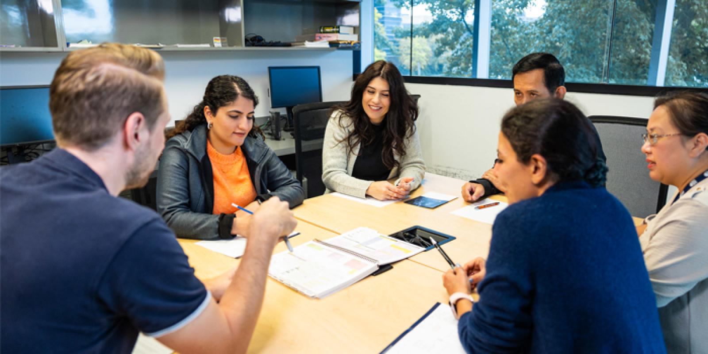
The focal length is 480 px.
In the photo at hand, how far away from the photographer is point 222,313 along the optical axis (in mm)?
927

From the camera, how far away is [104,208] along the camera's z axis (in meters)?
0.77

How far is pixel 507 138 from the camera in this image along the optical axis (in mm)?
991

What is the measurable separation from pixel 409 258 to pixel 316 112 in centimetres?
140

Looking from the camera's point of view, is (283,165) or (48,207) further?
(283,165)

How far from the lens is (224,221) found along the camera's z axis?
167 cm

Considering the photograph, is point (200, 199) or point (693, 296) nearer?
point (693, 296)

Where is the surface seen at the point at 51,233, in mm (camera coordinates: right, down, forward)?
(-464, 87, 733)

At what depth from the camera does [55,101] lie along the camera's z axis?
81 cm

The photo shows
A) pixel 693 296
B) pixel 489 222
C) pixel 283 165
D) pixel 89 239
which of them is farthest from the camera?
pixel 283 165

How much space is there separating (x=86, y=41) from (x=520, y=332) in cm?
306

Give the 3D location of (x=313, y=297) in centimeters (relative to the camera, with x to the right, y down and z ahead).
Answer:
(-11, 32, 127)

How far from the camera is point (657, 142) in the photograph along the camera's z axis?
140 cm

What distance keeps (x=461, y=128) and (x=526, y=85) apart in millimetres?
1546

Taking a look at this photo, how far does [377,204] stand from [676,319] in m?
1.16

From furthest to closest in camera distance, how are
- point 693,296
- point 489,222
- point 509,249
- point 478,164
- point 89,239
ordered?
1. point 478,164
2. point 489,222
3. point 693,296
4. point 509,249
5. point 89,239

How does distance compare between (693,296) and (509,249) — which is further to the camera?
(693,296)

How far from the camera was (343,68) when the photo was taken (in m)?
4.43

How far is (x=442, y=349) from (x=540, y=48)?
292 centimetres

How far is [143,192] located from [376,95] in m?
1.30

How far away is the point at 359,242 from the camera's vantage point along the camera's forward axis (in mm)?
1639

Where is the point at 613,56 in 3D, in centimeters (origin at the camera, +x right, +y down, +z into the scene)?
(166, -77, 305)

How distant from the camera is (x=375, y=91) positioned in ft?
8.21
